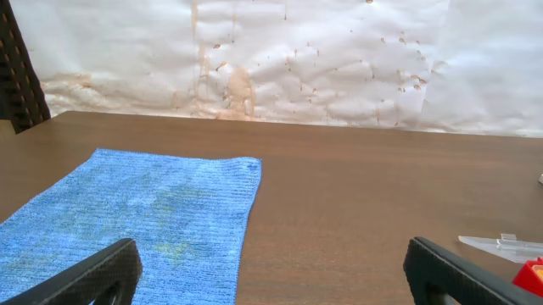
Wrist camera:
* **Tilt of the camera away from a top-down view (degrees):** 60
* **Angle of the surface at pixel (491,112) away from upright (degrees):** 3
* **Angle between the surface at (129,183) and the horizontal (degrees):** 1
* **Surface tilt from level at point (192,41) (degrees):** 88
